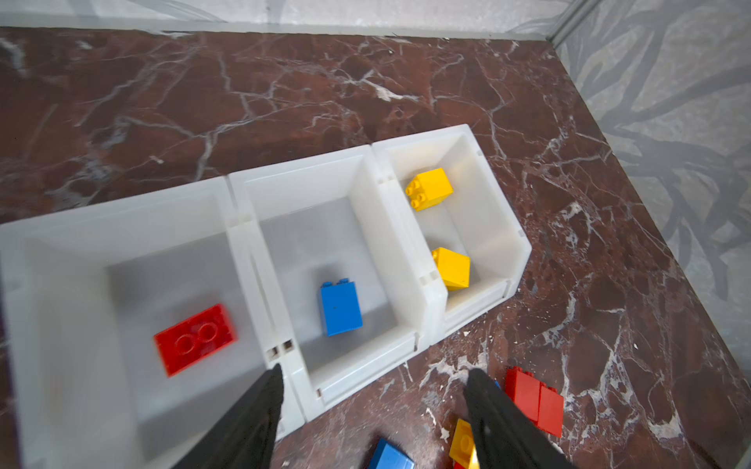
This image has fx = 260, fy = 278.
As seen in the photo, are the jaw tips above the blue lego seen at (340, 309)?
no
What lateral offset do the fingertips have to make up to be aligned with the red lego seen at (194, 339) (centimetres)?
left by 13.8 cm
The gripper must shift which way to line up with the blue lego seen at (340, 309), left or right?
left
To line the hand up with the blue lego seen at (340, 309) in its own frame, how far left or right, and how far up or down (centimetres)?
left by 2.9 cm / down by 7.2 cm
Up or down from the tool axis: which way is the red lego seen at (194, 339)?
down
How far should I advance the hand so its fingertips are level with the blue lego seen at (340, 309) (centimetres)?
11.6 cm
